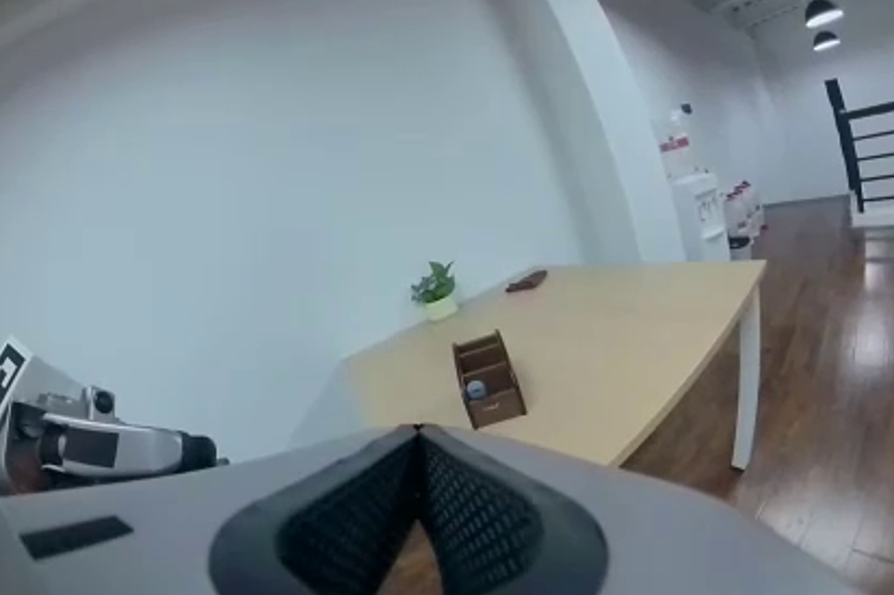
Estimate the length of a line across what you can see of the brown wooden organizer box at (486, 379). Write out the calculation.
True span ≈ 10.3 cm
Edges: (458, 389), (514, 370)
Span in pixels = √((514 - 458)² + (389 - 370)²) = 59 px
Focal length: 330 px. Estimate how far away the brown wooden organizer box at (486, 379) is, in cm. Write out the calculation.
Depth = focal length · true span / span in pixels = 330 · 10.3 / 59 = 57.6 cm
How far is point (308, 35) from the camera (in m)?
1.089
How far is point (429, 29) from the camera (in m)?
1.238
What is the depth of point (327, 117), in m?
1.120
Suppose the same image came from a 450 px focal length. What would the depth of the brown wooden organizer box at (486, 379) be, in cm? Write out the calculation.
Depth = focal length · true span / span in pixels = 450 · 10.3 / 59 = 78.6 cm
